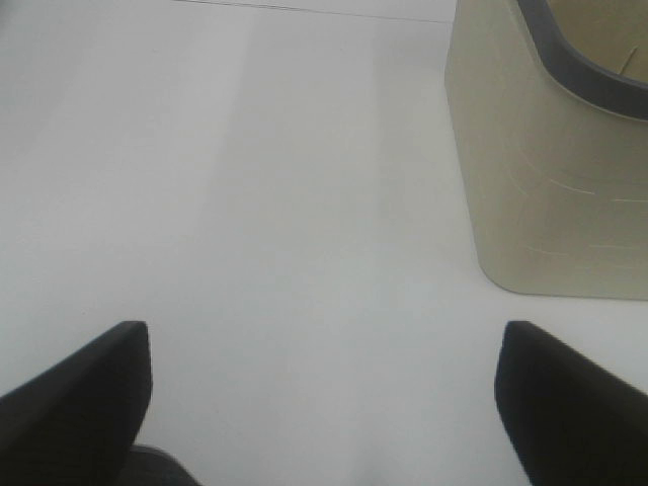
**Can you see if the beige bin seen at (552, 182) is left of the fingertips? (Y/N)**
N

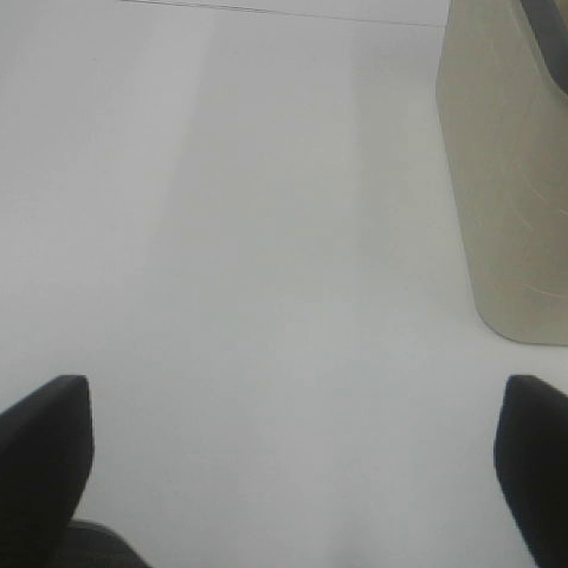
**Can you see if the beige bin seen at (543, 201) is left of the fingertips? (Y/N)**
N

